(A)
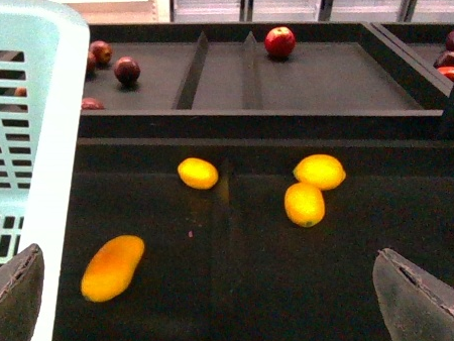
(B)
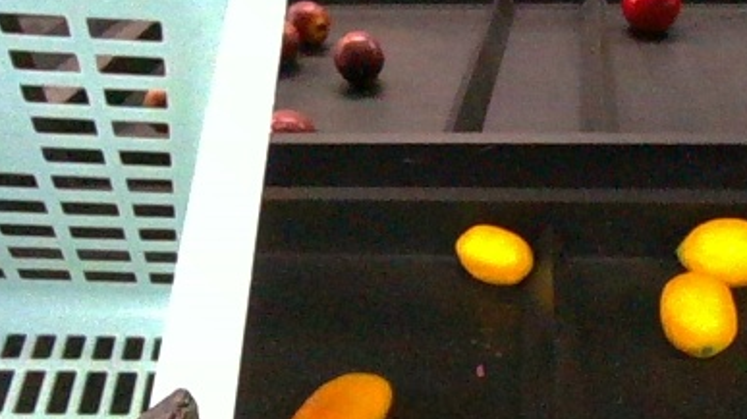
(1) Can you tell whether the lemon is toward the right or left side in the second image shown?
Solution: right
